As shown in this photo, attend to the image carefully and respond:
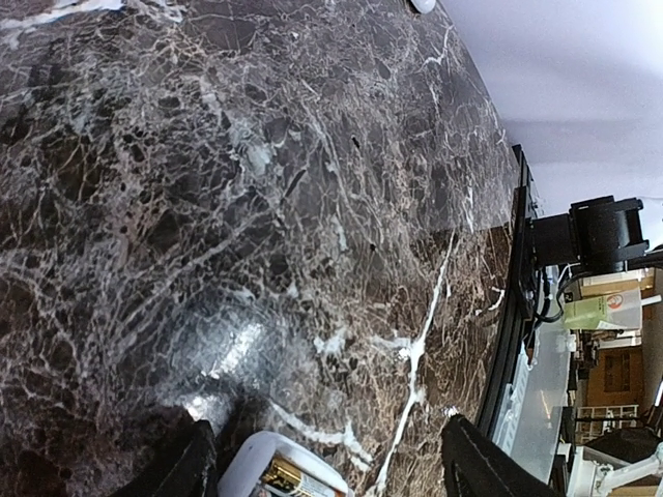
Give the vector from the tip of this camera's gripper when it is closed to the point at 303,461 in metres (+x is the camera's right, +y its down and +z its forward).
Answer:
(-0.009, 0.017, 0.013)

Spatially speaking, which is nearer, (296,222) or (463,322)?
(296,222)

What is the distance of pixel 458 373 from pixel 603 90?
500 mm

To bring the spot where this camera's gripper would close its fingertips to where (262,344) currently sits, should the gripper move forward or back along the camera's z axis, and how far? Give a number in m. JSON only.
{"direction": "forward", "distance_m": 0.027}

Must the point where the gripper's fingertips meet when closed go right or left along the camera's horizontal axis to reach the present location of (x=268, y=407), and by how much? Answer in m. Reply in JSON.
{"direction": "left", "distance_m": 0.021}

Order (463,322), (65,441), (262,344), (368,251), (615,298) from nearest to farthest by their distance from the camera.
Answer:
(65,441) < (262,344) < (368,251) < (463,322) < (615,298)

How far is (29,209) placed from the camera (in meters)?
0.07

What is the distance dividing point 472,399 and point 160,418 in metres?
0.23

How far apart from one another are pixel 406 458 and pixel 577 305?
663 mm

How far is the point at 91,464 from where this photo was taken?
0.07m

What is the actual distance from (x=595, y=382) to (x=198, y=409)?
194.64 inches

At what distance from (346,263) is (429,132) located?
146 millimetres

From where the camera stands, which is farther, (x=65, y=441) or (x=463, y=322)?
(x=463, y=322)

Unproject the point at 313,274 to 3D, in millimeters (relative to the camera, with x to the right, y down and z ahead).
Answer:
(-4, 10, 141)

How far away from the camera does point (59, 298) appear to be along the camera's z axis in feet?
0.24

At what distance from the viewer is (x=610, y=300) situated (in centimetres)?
55.3

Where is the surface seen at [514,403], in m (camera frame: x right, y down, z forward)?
(0.194, 0.155, 0.301)

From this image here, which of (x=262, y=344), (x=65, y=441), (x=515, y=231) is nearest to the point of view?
(x=65, y=441)

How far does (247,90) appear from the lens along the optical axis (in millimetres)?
130

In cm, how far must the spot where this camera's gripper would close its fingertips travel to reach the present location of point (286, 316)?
4.9

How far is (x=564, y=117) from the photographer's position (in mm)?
456

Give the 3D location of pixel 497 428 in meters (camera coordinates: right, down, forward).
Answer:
(0.160, 0.163, 0.271)

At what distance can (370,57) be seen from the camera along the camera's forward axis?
20.4cm

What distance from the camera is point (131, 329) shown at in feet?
0.29

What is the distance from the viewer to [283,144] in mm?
140

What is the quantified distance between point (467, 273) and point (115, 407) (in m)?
0.24

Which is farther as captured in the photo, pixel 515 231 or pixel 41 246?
pixel 515 231
